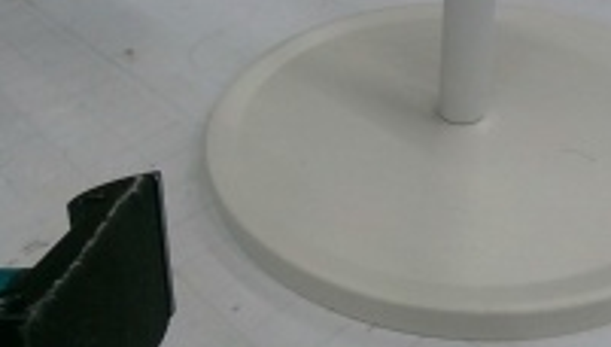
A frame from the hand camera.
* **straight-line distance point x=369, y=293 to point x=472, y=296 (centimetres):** 3.0
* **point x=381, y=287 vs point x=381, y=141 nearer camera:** point x=381, y=287
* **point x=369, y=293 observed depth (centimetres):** 19.3
